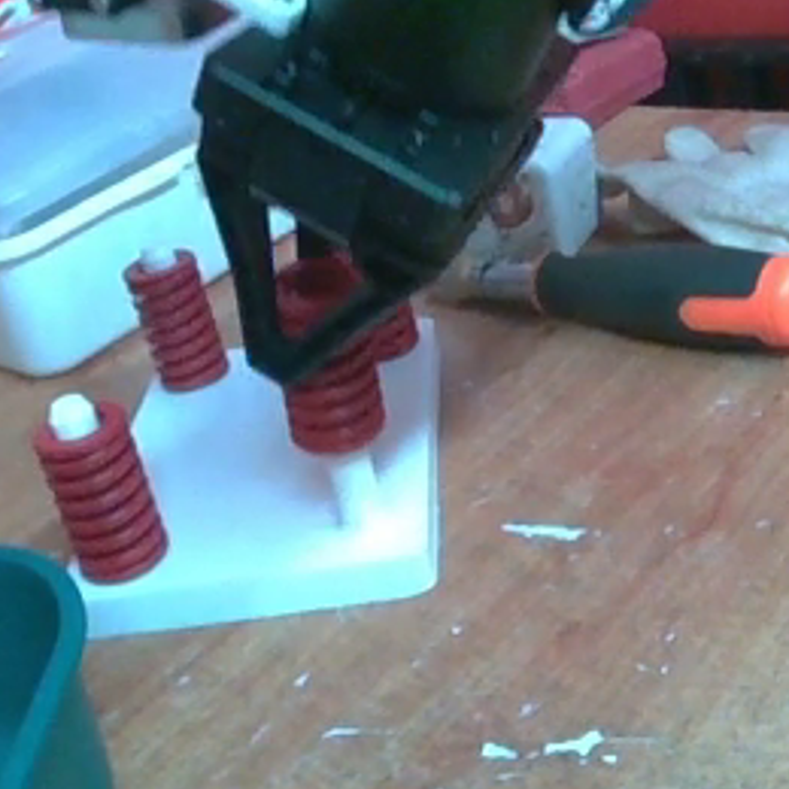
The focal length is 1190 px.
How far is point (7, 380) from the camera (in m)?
0.56
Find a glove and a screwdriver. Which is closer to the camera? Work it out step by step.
Glove: pixel (775, 192), depth ≈ 53.0 cm
Screwdriver: pixel (687, 292), depth ≈ 44.6 cm
Comparison: 44.6 < 53.0
Closer: screwdriver
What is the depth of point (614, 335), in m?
0.48
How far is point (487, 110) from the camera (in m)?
0.27
